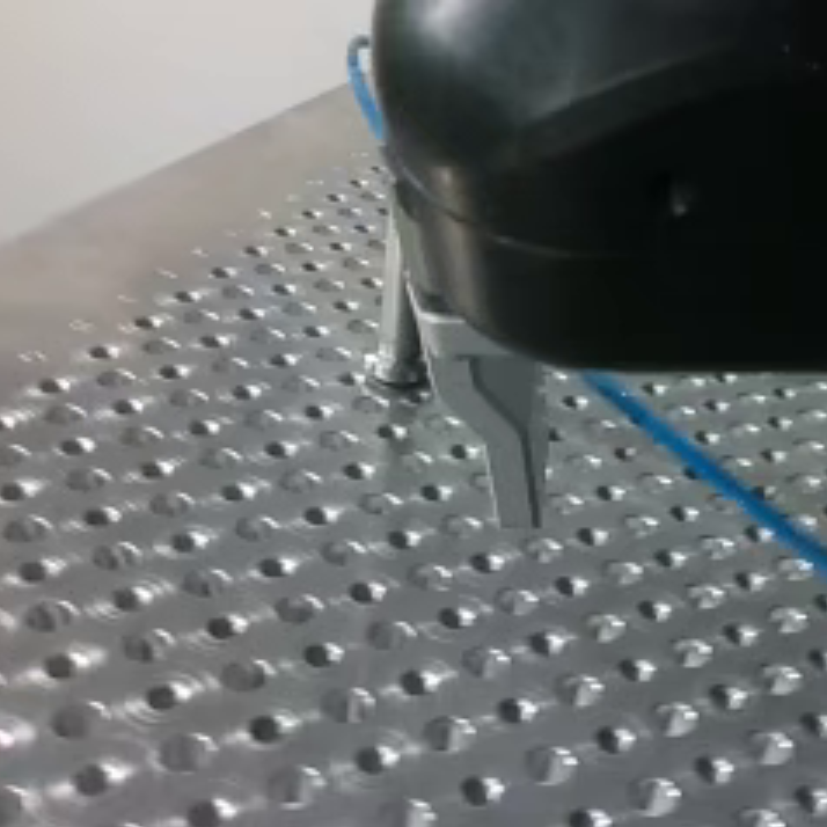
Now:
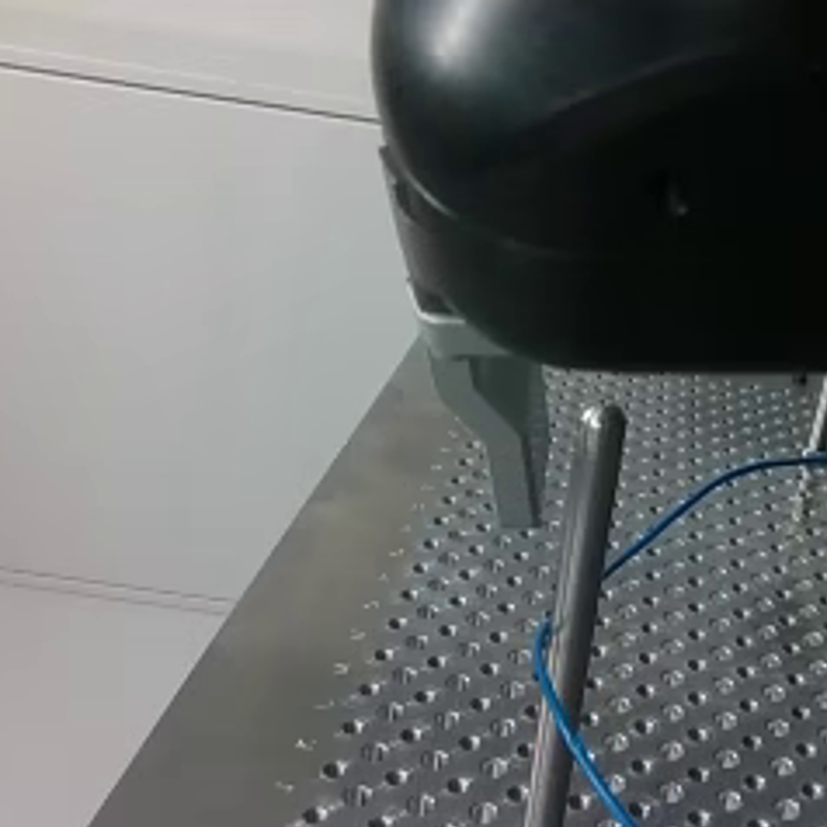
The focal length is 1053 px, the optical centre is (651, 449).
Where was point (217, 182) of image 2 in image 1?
out of view
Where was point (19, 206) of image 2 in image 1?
out of view
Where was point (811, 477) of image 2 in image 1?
out of view
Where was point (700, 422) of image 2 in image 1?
hidden
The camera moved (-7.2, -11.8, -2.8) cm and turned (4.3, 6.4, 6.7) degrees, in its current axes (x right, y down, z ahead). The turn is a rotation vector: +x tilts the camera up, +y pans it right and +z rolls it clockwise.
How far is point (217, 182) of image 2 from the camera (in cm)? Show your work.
Match in image 1: out of view, so can't triangulate
Depth by eye ≈ 116.6 cm
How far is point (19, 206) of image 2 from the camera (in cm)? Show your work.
Match in image 1: out of view, so can't triangulate
Depth by eye ≈ 118.9 cm
